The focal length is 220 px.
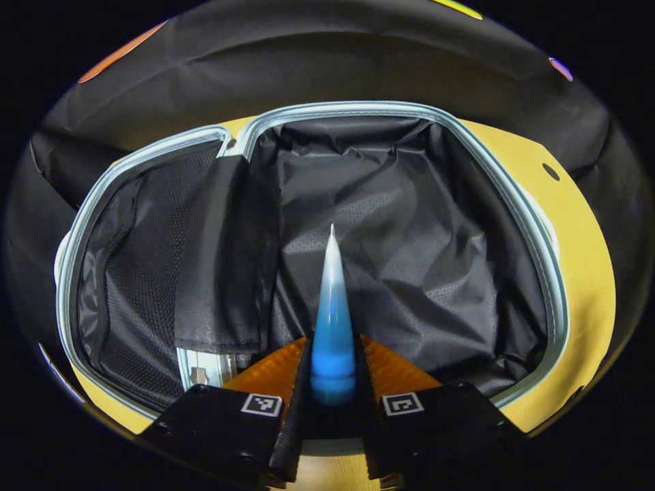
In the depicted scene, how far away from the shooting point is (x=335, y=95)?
0.291 metres

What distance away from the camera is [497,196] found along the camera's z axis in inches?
5.72

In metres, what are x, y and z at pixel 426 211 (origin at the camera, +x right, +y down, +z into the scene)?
(0.099, -0.040, 0.202)

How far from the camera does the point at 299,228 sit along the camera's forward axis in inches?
7.60

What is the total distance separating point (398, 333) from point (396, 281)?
49 millimetres

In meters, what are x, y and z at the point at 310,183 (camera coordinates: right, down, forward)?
(-0.018, -0.073, 0.217)

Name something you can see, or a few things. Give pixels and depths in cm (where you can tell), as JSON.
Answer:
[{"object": "blue tube", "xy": [332, 320]}, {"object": "open suitcase", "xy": [519, 204], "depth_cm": 12.3}]

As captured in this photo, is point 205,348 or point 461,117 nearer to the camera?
point 205,348

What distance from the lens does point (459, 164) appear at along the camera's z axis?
185mm

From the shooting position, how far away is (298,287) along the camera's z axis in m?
0.170

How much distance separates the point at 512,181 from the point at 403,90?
0.953 ft

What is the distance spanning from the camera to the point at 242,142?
0.164 meters

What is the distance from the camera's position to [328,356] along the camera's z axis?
0.349ft

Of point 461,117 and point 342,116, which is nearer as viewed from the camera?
point 342,116

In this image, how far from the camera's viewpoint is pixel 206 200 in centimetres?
13.6

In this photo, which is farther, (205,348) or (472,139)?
(472,139)

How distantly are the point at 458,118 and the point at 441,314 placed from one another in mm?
449

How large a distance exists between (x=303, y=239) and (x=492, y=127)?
0.498 metres
